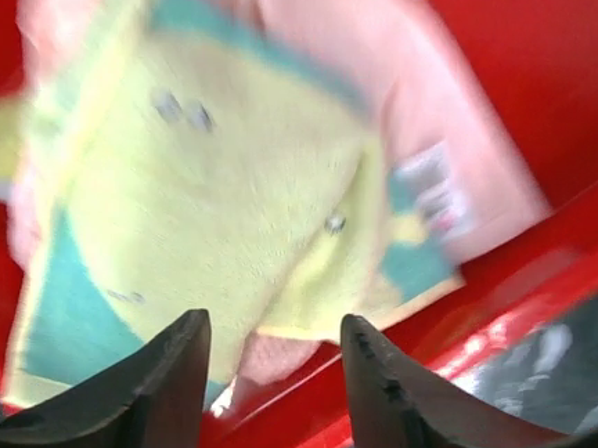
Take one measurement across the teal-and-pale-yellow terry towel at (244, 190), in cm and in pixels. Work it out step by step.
Real span ≈ 17.1 cm
Edge pixels: (46, 176), (412, 202)
Span in pixels = √((412 − 46)² + (202 − 176)²) = 367 px
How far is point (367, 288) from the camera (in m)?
0.248
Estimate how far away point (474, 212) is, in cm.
27.0
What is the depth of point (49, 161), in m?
0.241
